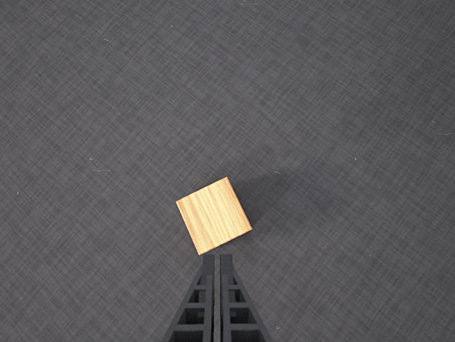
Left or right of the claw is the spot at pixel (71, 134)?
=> Left.
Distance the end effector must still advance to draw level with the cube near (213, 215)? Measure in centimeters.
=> Roughly 7.1 cm.
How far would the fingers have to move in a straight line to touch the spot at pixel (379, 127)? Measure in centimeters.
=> Roughly 19.5 cm.
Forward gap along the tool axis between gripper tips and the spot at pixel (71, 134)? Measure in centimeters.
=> Roughly 15.7 cm.
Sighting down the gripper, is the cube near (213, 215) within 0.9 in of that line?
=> Yes.
